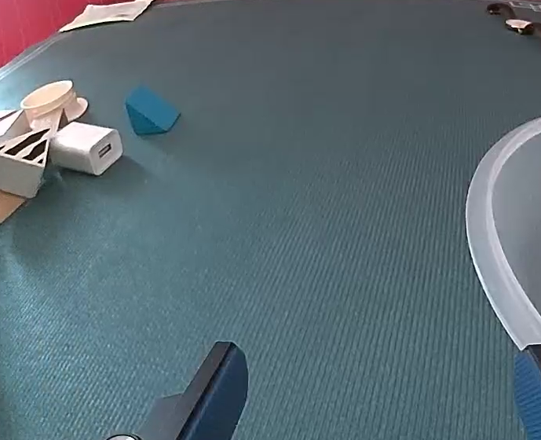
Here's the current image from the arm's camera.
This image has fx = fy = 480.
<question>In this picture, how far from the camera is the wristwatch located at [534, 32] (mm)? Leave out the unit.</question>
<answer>417</answer>
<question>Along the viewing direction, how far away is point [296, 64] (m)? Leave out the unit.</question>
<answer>0.402</answer>
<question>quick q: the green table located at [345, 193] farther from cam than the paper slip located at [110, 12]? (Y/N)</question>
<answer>N</answer>
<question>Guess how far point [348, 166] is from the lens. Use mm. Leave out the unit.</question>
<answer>265</answer>
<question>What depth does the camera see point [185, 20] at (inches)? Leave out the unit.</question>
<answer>23.1</answer>
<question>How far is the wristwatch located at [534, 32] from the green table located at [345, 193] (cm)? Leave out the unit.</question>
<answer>33.6</answer>
